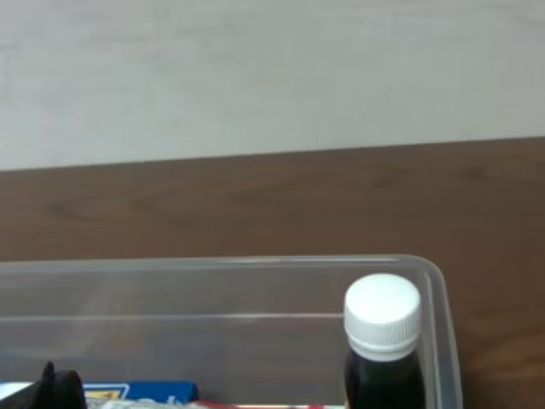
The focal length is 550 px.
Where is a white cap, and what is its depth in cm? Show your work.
Pixel: (384, 295)
Edge pixels: (382, 275), (382, 361)
Apparent size = 361 - 275 = 86 px
Real size: about 3.1 cm
Distance = focal length * real size / apparent size = 550 * 3.1 / 86 = 19.8 cm
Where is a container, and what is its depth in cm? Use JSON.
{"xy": [219, 322], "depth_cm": 27.9}
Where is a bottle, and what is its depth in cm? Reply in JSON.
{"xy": [384, 376], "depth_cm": 19.8}
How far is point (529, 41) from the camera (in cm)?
54.3
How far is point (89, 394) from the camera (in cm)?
28.2
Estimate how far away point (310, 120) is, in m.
0.585
